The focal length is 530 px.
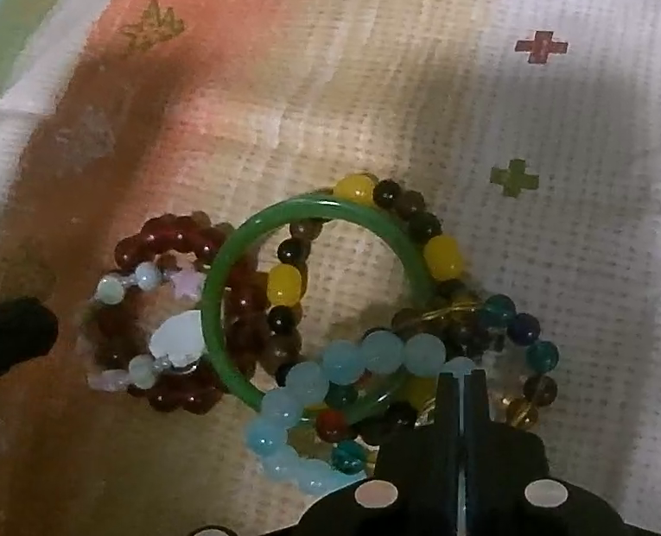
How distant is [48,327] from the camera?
16.5 centimetres

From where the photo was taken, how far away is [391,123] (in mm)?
186

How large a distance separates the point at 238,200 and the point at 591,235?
0.406ft

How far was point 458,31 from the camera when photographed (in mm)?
192

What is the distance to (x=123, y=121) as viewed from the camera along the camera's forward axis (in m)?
0.225

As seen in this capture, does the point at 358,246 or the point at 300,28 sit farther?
the point at 300,28

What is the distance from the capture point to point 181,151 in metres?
0.210

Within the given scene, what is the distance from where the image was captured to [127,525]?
0.168 m

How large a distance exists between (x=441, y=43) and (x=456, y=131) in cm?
4.3

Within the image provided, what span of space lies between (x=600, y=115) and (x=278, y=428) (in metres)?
0.147

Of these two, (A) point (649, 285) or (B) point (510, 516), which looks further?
(A) point (649, 285)

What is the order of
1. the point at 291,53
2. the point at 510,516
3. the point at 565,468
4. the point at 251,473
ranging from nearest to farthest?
the point at 510,516 → the point at 565,468 → the point at 251,473 → the point at 291,53

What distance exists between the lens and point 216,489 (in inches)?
6.47

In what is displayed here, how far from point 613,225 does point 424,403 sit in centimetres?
8.1

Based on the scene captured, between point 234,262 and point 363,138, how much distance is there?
63 millimetres

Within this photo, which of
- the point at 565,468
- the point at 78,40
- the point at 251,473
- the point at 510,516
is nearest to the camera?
the point at 510,516

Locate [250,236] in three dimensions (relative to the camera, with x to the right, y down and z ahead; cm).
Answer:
(-2.7, -1.0, 17.4)

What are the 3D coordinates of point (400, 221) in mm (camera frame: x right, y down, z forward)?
(22, -15, 170)

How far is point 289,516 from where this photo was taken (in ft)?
0.508

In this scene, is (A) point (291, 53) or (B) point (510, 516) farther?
(A) point (291, 53)

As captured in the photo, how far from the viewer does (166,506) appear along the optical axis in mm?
167

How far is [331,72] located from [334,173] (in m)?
0.047

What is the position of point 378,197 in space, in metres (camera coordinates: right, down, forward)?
(0.016, -0.023, 0.173)
